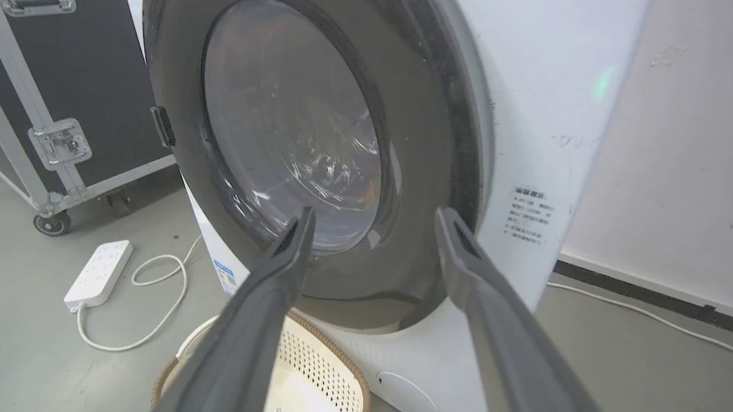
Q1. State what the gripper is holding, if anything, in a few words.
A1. Nothing; its jaws are open.

Q2. Distance from camera to the door at (417, 163): does it exceed 500 millimetres? (Y/N)
A2. N

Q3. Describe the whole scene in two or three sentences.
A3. A white front-loading washing machine with a round, dark-rimmed door stands in front of the gripper, with a light-coloured woven-style basket on the floor below it. To the left are a white power strip with a cord and a black wheeled case with metal edges. A pale wall and a thin white cable are on the right.

Q4. Looking at this photo, is pixel (660, 258) or pixel (257, 129) farther from where the picture was taken?
A4. pixel (660, 258)

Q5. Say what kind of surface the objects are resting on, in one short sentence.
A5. They are on a smooth grey floor.

